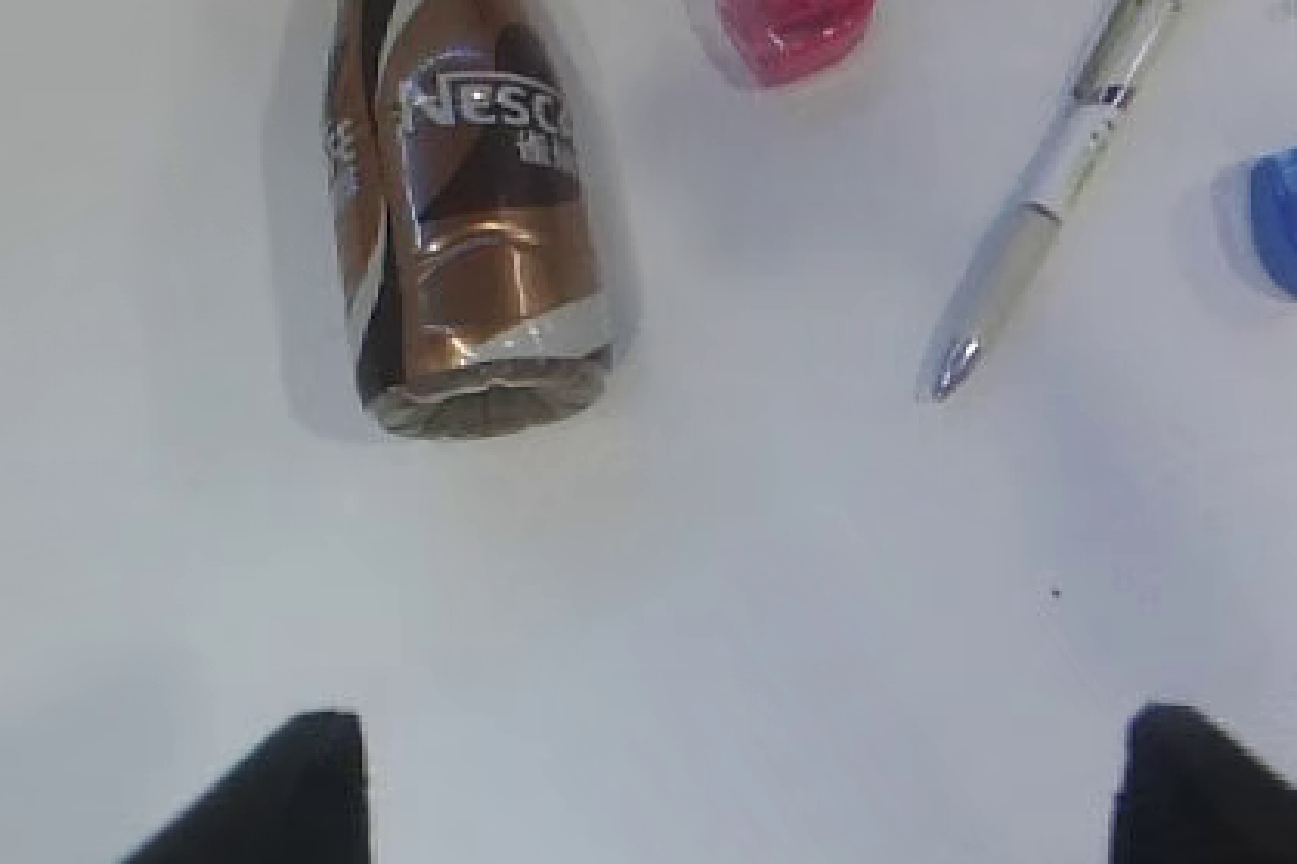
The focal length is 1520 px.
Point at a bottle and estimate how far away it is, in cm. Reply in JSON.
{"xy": [478, 320], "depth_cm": 32.4}
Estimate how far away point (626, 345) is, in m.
0.382
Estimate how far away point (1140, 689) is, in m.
0.372
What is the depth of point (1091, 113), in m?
0.389
